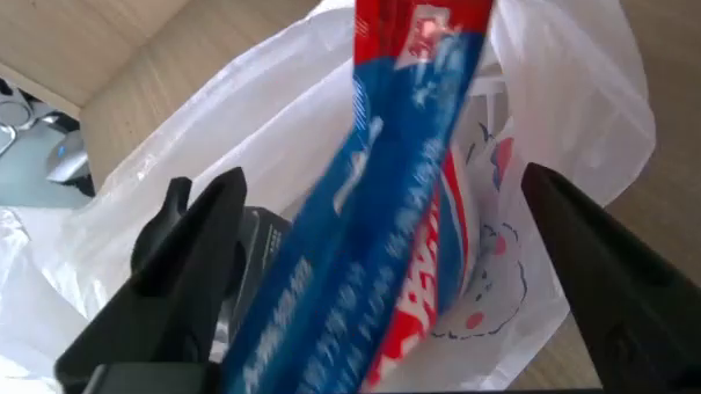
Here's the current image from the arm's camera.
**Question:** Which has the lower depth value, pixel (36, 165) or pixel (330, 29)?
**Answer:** pixel (330, 29)

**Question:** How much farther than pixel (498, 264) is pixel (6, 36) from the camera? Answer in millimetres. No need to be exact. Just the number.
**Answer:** 236

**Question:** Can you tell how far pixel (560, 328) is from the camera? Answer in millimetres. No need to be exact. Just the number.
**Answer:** 192

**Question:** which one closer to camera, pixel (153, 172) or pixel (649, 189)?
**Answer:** pixel (649, 189)

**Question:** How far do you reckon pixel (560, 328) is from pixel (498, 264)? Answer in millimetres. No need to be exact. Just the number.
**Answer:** 43

